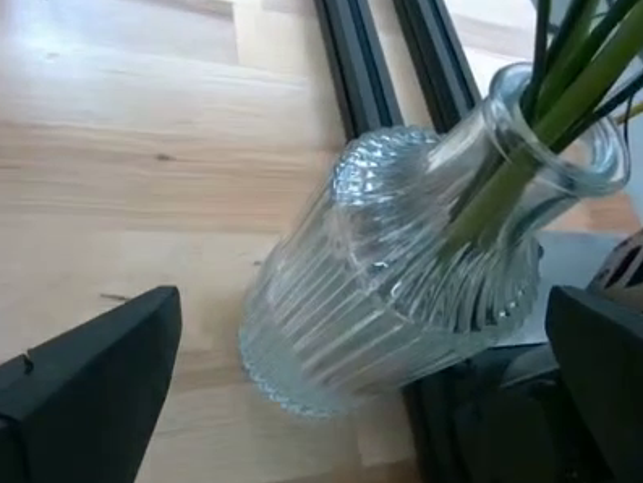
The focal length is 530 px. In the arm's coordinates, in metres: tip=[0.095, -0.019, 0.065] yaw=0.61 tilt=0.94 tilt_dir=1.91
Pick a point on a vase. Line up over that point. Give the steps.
Vase: pixel (381, 300)
Going straight down, the gripper lands at: (290, 381)
Error right in the image ≈ 0.004 m
Error up in the image ≈ 0.006 m
Image right, in the arm's axes = (cos(yaw), sin(yaw)) = (cos(0.61), sin(0.61)) = (0.820, 0.573)
Image up, in the arm's axes = (-sin(yaw), cos(yaw)) = (-0.573, 0.820)
Move = error right × image right + error up × image up = 0.004 × (0.820, 0.573) + 0.006 × (-0.573, 0.820) = (0.000, 0.007) m
Target = tip + move = (0.095, -0.019) + (0.000, 0.007) = (0.095, -0.012) m
Distance to move = √(0.000² + 0.007²) = 0.007 m
Lined up before the move (within 0.02 m)? 0.007 < 0.02, so yes
